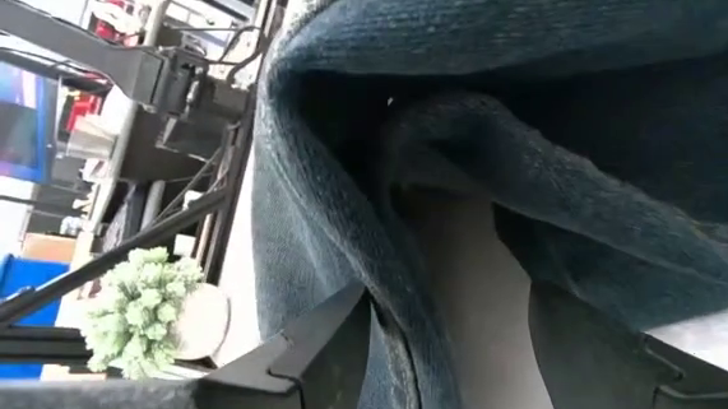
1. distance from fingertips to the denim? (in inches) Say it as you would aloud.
Four inches.
